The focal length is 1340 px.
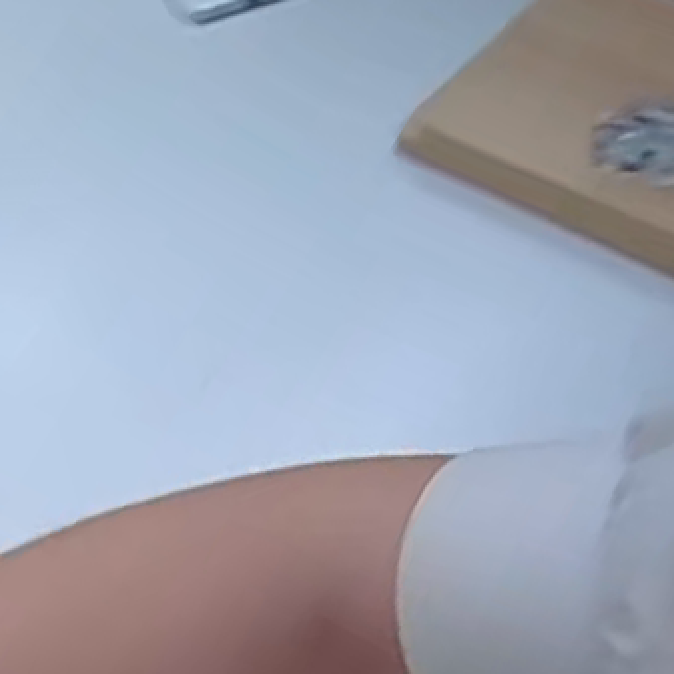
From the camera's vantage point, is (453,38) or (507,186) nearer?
(507,186)

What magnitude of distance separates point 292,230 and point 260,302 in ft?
0.15

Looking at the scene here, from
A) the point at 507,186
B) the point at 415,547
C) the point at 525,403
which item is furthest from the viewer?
the point at 525,403

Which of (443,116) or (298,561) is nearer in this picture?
(298,561)

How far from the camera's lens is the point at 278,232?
71.3cm

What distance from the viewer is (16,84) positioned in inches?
28.08

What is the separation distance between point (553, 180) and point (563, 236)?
0.089ft

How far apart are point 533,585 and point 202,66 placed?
0.48 metres

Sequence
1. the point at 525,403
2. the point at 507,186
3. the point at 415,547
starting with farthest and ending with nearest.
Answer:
the point at 525,403 > the point at 507,186 > the point at 415,547

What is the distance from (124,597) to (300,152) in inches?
17.20

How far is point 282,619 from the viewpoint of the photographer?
0.999 ft

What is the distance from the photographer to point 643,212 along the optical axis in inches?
22.49

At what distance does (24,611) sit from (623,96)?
0.43 meters

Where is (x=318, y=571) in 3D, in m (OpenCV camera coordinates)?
(-0.004, 0.054, 0.309)

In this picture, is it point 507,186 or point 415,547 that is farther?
point 507,186

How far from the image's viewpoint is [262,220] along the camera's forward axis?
0.72 metres

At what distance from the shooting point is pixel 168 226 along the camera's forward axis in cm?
72.8

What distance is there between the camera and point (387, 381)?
28.12 inches

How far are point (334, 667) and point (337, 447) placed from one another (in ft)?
1.42

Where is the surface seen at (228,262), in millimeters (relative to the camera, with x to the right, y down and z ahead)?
(-58, -40, 724)

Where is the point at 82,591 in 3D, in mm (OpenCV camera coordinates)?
(-58, 58, 304)

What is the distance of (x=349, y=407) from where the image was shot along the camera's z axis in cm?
73.2

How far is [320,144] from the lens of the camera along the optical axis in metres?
0.71
